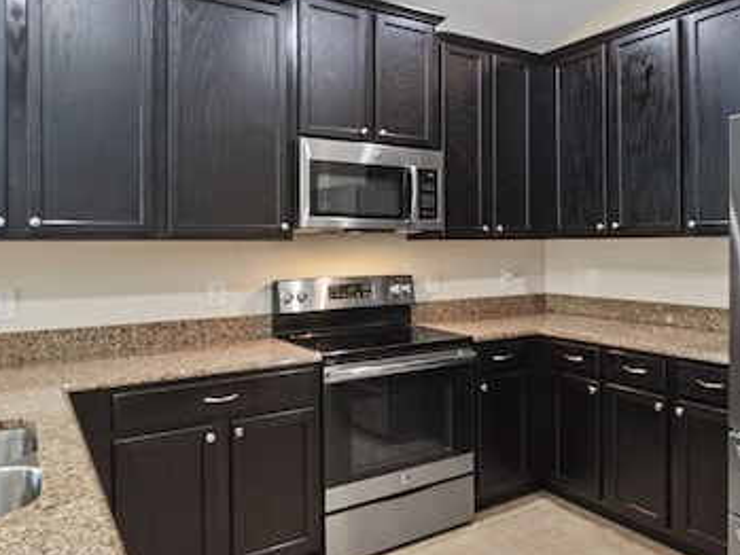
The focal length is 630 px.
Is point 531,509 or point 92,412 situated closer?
point 92,412

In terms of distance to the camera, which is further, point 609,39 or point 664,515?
point 609,39

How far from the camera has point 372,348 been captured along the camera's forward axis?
285 centimetres

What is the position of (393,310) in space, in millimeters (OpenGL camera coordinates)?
(147, -178, -3523)

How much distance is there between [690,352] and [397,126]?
68.3 inches

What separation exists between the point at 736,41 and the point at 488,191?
145 cm

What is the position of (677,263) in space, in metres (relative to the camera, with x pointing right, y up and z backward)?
(1.65, 0.07, -3.16)

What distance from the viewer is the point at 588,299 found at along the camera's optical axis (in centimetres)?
374

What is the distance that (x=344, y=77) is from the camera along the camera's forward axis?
2.99 m

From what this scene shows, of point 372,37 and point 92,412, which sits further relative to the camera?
point 372,37

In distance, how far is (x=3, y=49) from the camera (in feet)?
8.05

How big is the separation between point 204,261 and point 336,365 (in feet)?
2.80

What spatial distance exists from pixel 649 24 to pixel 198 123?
7.18 feet

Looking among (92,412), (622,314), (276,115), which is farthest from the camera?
(622,314)

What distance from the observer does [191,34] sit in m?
2.73

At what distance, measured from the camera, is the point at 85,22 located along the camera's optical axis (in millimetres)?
2565

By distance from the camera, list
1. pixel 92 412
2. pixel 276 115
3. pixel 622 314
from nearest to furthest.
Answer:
1. pixel 92 412
2. pixel 276 115
3. pixel 622 314

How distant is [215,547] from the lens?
8.61 ft

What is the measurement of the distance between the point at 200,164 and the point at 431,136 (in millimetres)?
1125

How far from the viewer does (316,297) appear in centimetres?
329

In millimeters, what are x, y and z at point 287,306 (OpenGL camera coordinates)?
(-382, -136, -3238)

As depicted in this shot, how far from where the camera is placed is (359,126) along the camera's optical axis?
9.90ft

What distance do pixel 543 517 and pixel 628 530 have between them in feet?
1.39
